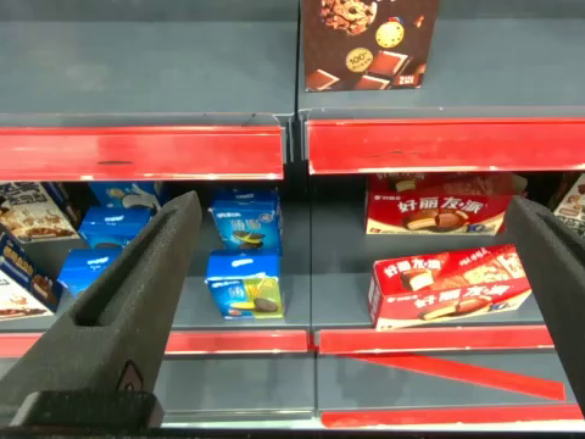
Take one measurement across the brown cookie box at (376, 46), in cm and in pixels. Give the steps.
Physical span ≈ 9.7 cm
Edges: (302, 46), (430, 46)
Span in pixels = 430 - 302 = 128 px
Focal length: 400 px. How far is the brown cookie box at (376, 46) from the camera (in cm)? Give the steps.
Distance = focal length · physical span / span in pixels = 400 · 9.7 / 128 = 30.3 cm
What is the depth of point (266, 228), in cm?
61.8
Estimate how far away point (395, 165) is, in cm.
32.3
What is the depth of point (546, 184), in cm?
70.4
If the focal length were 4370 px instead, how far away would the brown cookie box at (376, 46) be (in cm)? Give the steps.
Distance = focal length · physical span / span in pixels = 4370 · 9.7 / 128 = 331.2 cm
